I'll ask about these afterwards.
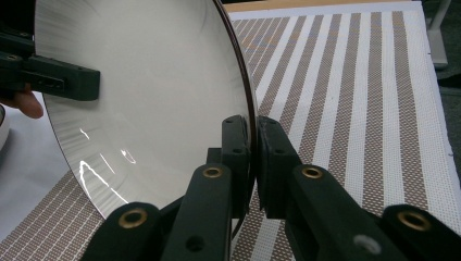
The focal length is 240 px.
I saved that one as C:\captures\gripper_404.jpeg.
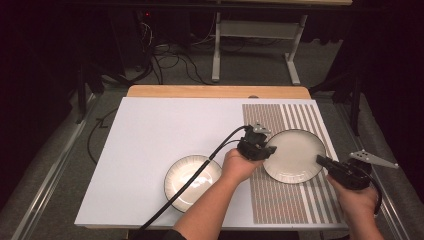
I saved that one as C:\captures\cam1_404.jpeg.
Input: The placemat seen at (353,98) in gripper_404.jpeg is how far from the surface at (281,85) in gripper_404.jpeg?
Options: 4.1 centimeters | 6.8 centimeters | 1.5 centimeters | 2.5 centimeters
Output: 6.8 centimeters
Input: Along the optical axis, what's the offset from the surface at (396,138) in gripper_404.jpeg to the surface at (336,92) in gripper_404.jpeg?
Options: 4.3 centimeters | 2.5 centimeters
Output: 4.3 centimeters
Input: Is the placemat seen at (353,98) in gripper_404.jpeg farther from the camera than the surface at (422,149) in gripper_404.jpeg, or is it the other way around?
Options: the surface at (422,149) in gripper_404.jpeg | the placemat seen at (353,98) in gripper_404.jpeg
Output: the placemat seen at (353,98) in gripper_404.jpeg
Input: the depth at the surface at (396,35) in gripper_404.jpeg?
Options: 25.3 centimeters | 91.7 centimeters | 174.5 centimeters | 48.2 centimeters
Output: 25.3 centimeters
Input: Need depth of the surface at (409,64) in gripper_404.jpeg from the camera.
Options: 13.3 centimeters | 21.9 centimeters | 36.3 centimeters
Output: 21.9 centimeters
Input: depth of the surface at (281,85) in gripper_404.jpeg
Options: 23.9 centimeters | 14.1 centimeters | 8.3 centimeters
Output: 23.9 centimeters
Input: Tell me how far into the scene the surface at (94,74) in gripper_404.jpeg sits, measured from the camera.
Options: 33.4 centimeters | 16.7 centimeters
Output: 16.7 centimeters
